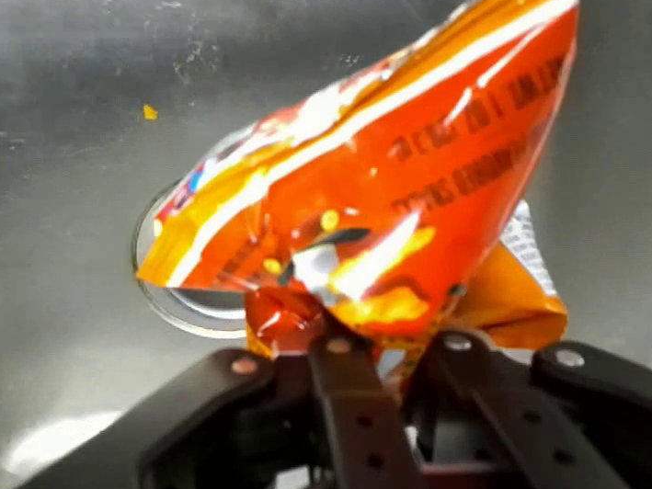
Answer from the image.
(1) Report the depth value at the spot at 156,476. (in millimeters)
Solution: Depth: 95mm.
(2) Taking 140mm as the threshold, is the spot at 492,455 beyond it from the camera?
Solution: no
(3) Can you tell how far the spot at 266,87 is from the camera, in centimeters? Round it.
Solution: Its depth is about 34cm.
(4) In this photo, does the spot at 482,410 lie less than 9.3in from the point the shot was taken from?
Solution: yes
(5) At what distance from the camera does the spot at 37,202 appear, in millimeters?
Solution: It's 347mm away.
